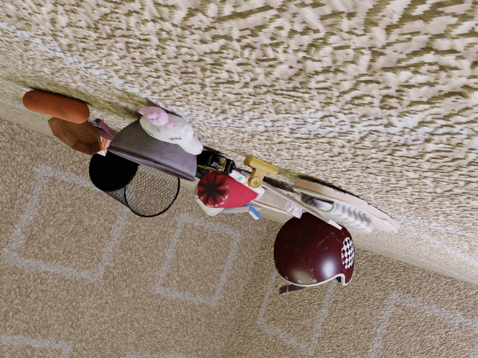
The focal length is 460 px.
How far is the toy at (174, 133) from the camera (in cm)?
61.2
